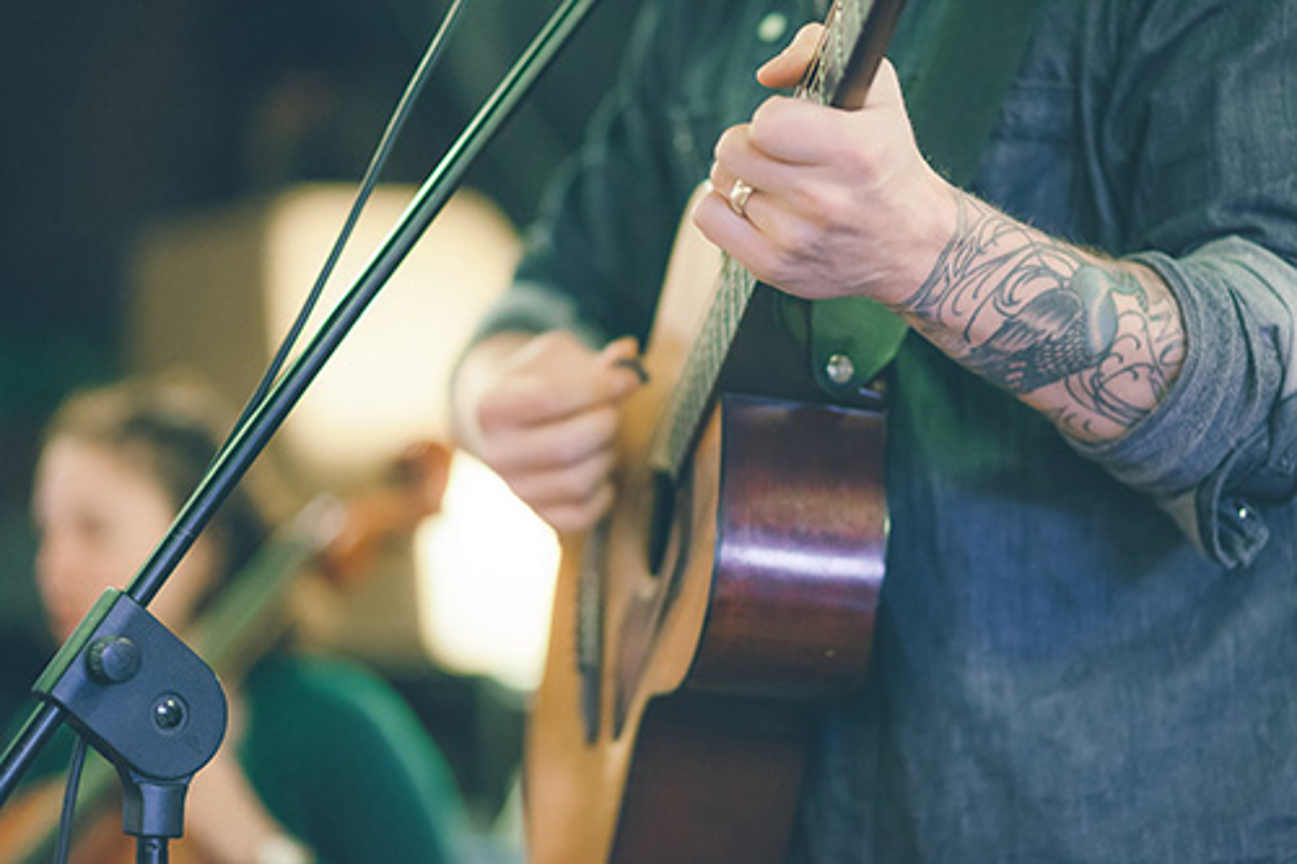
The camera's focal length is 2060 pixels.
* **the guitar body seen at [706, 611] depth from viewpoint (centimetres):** 100.8
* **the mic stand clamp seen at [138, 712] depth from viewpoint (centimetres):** 87.1
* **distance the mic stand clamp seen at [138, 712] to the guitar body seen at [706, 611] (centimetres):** 28.2
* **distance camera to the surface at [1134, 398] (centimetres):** 90.9
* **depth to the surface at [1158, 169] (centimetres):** 98.7
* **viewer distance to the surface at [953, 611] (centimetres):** 102.2
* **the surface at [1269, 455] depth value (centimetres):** 92.4
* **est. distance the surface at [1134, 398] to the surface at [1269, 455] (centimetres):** 7.1
